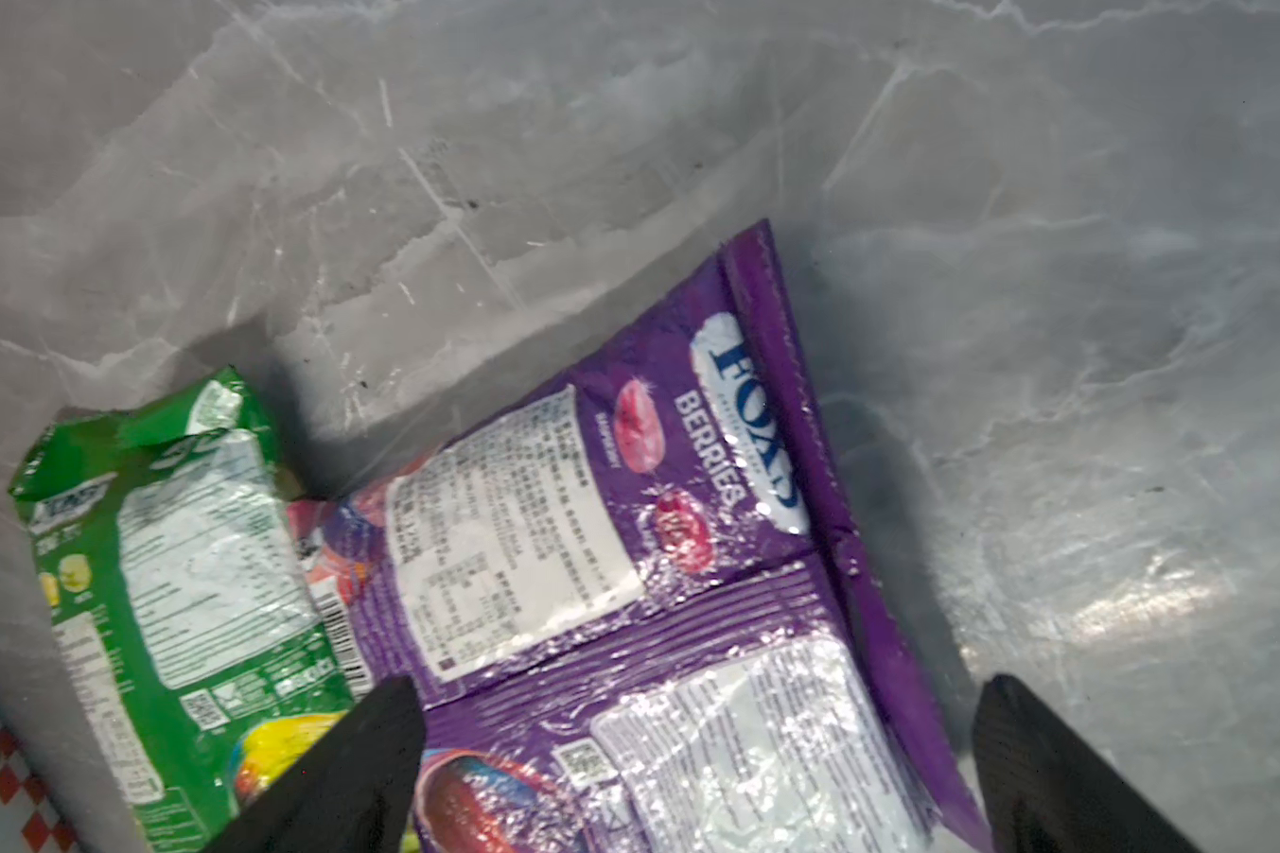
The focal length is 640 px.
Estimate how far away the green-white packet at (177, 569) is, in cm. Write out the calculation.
Real size: about 10.3 cm
Opposite edges: (126, 412), (240, 761)
Apparent size = sqrt((240 - 126)^2 + (761 - 412)^2) = 367 px
Distance from the camera = focal length * real size / apparent size = 640 * 10.3 / 367 = 18.0 cm
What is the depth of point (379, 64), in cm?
17.1
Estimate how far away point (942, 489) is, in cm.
14.4
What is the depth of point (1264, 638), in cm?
12.9
